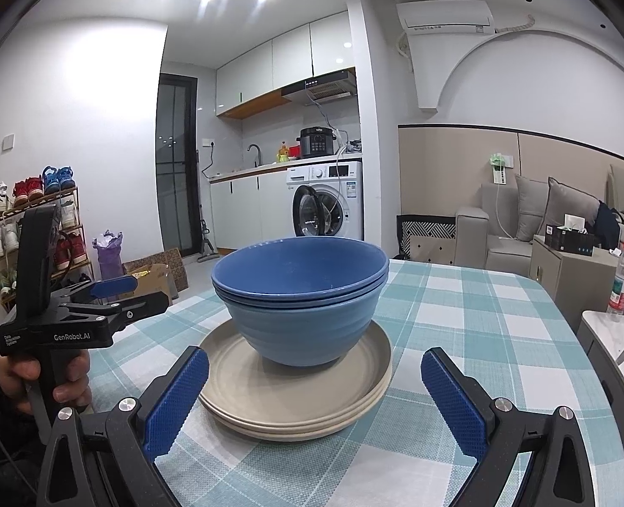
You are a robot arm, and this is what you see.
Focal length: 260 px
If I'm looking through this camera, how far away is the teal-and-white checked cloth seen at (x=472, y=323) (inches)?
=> about 12.8in
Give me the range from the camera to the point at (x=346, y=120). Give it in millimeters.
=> about 2266mm
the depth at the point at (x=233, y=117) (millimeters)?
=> about 2833mm
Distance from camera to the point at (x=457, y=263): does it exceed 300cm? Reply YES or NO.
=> NO
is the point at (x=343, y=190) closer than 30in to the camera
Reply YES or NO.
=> NO
